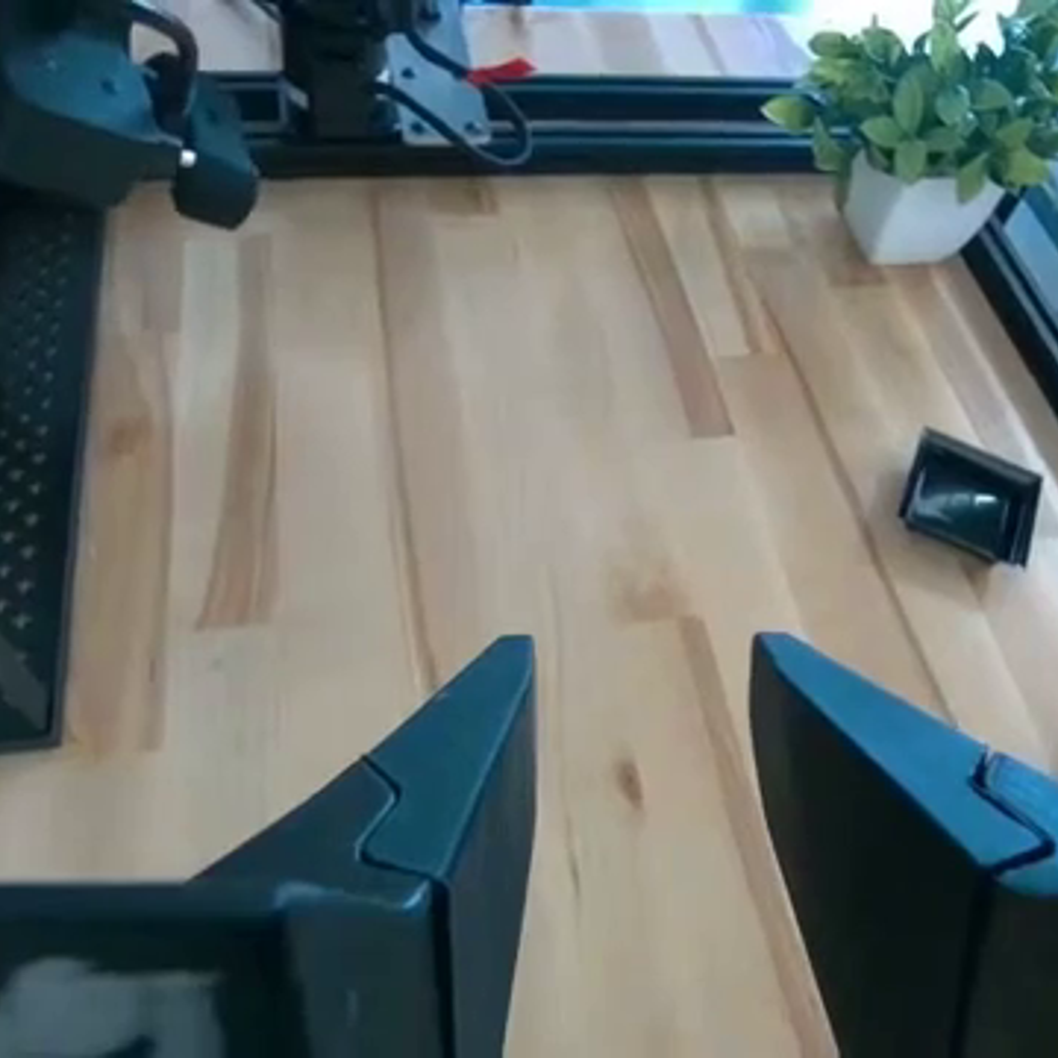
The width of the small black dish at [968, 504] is 61 mm.
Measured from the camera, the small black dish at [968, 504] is 458 mm away.
